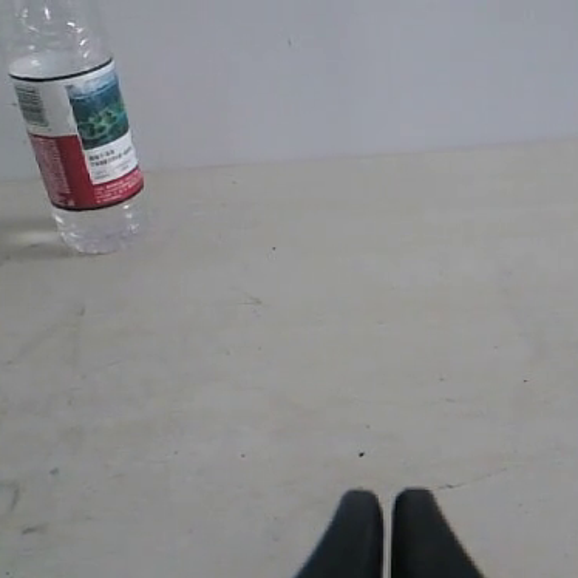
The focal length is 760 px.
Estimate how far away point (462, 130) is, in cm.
67.1
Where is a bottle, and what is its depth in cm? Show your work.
Location: (51, 39)
Endpoints: (27, 134), (122, 104)
Apparent span = √((122 − 27)² + (134 − 104)²) = 100 px
Actual span ≈ 6.3 cm
Depth = focal length × actual span / apparent span = 760 × 6.3 / 100 = 47.9 cm
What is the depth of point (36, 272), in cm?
54.0
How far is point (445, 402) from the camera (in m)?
0.411
